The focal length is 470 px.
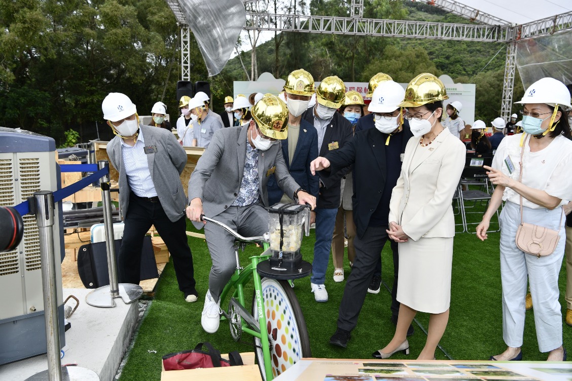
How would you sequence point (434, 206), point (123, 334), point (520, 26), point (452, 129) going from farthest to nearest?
point (520, 26) → point (452, 129) → point (123, 334) → point (434, 206)

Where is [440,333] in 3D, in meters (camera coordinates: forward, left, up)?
(3.04, -1.01, -0.94)

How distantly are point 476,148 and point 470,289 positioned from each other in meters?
5.42

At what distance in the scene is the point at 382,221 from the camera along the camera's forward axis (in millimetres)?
3385

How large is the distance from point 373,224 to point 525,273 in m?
1.08

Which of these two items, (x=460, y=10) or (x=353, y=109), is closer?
(x=353, y=109)

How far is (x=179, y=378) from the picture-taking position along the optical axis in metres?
2.26

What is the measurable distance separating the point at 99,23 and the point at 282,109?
82.7 ft

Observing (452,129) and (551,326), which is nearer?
(551,326)

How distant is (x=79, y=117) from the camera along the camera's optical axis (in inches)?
1020

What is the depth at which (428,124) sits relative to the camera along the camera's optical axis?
2.84m

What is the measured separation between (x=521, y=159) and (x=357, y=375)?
2.26 meters

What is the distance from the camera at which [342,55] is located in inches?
1431

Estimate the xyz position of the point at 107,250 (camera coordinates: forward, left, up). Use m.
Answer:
(3.46, 1.33, -0.44)

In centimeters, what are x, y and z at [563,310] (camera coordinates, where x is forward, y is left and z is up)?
(439, -262, -113)

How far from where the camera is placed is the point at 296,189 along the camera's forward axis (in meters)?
3.16

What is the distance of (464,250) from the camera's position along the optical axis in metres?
6.37

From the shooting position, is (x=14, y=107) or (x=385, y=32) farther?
(x=14, y=107)

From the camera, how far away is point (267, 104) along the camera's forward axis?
2.82 metres

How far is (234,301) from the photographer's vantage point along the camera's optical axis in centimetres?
311

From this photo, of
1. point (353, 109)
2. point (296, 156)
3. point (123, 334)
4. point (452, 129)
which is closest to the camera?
point (123, 334)

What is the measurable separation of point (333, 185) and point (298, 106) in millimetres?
772

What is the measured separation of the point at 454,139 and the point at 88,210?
457 centimetres
